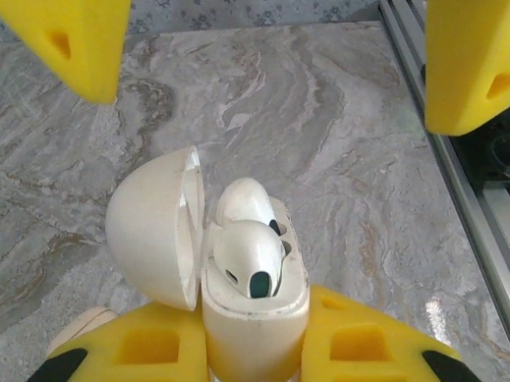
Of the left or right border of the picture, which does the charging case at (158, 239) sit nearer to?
Left
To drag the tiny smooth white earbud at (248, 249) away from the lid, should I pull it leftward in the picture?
No
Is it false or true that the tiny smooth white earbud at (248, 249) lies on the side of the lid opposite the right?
False
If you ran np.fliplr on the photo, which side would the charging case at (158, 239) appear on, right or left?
Right
